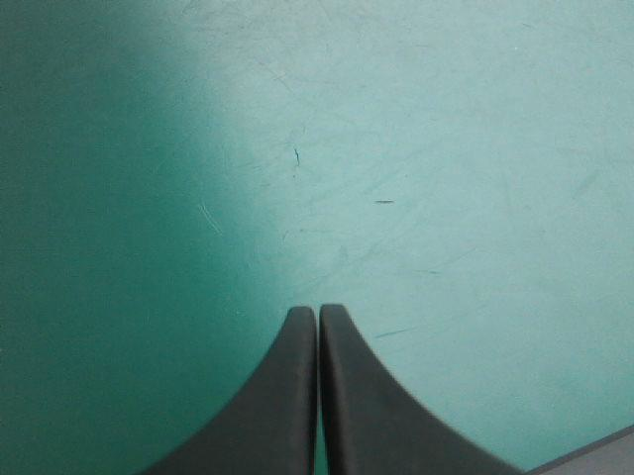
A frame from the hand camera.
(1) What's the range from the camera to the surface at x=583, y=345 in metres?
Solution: 0.21 m
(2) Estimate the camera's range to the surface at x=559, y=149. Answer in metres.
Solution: 0.25 m
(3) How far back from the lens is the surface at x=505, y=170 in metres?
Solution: 0.24 m
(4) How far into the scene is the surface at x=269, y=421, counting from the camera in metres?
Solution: 0.07 m
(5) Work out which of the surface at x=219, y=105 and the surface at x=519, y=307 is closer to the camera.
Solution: the surface at x=519, y=307
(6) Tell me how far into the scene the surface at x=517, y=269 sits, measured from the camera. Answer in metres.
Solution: 0.23 m
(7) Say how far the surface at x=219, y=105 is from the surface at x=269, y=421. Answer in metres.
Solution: 0.21 m
